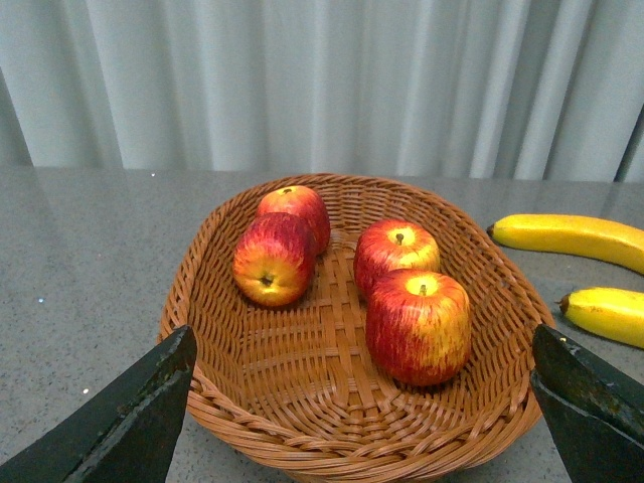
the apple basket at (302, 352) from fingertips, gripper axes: 2.3 cm to the left / 14.0 cm down / 13.5 cm forward
